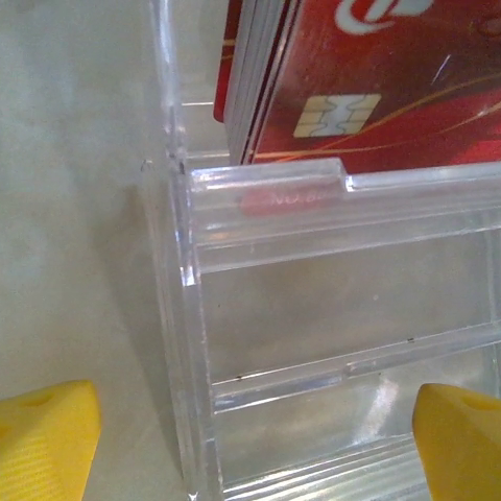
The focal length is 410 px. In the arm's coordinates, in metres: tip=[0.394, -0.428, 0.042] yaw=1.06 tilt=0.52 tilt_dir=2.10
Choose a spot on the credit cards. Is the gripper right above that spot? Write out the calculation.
Credit cards: pixel (406, 73)
Where the gripper would land: (234, 374)
Gap right in the picture ≈ 0.006 m
Gap up in the picture ≈ 0.058 m
Picture right, in the arm's axes = (cos(yaw), sin(yaw)) = (cos(1.06), sin(1.06)) = (0.489, 0.872)
Picture up, in the arm's axes = (-sin(yaw), cos(yaw)) = (-0.872, 0.489)
Move = gap right × picture right + gap up × picture up = 0.006 × (0.489, 0.872) + 0.058 × (-0.872, 0.489) = (-0.048, 0.034) m
Target = tip + move = (0.394, -0.428) + (-0.048, 0.034) = (0.346, -0.394) m
Length of the move = √((-0.048)² + 0.034²) = 0.059 m
Lined up (within 0.02 m)? 0.059 ≥ 0.02, so no
